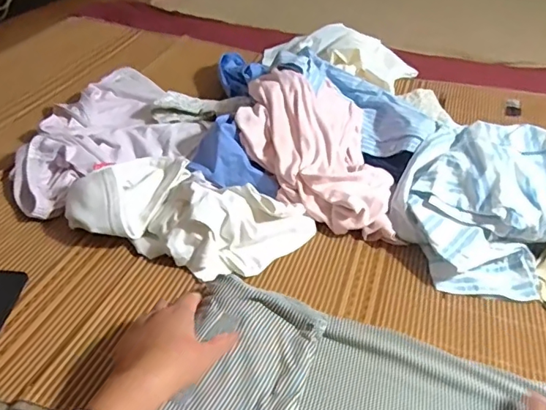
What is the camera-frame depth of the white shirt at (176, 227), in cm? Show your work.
Opposite edges: (88, 174), (285, 256)
True size parallel to the image plane: about 28.6 cm
Apparent size = sqrt((285 - 88)^2 + (256 - 174)^2) = 213 px
Focal length: about 520 px
Depth = focal length * true size / apparent size = 520 * 28.6 / 213 = 69.8 cm
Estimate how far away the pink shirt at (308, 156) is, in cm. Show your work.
Opposite edges: (275, 69), (370, 241)
True size parallel to the image plane: about 30.1 cm
Apparent size = sqrt((370 - 275)^2 + (241 - 69)^2) = 196 px
Depth = focal length * true size / apparent size = 520 * 30.1 / 196 = 79.9 cm
